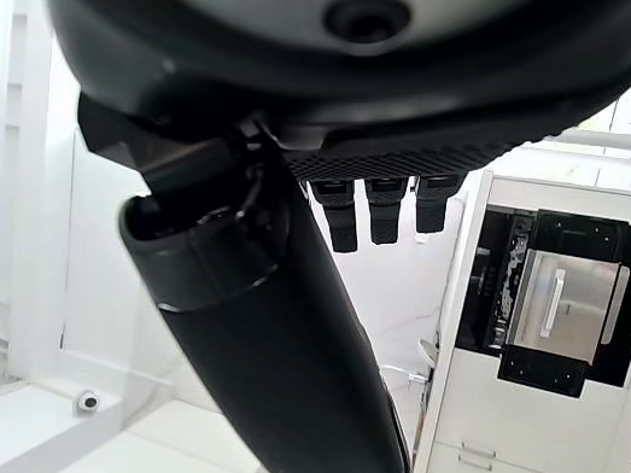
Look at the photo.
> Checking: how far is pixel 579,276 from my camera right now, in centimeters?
About 97.8 centimeters.
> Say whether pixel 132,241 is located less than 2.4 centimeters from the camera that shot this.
No.
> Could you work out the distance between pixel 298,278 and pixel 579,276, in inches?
About 46.7 inches.
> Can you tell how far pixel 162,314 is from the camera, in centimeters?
About 6.4 centimeters.
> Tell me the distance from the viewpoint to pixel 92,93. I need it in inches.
About 2.2 inches.
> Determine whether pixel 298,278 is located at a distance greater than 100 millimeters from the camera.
No.
